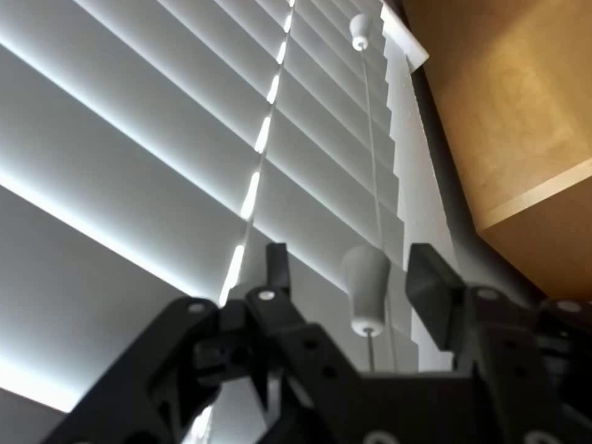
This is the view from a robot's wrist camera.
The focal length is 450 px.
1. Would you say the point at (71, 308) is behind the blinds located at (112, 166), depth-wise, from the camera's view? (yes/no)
No.
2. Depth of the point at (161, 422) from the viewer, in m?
0.081
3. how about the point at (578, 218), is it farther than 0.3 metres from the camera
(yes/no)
Yes.
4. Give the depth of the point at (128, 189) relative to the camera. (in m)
0.142
